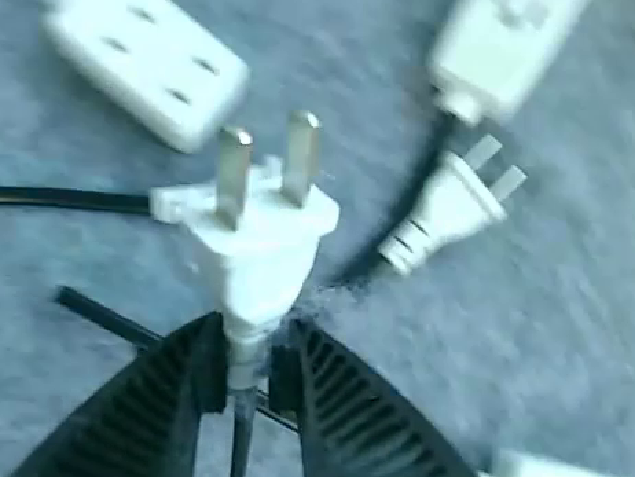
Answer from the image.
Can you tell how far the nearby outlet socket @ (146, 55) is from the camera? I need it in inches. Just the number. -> 6.6
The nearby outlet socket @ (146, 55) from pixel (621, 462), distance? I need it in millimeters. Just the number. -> 193
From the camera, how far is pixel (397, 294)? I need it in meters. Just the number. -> 0.197
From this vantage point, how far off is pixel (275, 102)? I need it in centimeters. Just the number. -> 19.6
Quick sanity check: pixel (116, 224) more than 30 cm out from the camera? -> no
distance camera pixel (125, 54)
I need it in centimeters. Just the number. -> 16.7
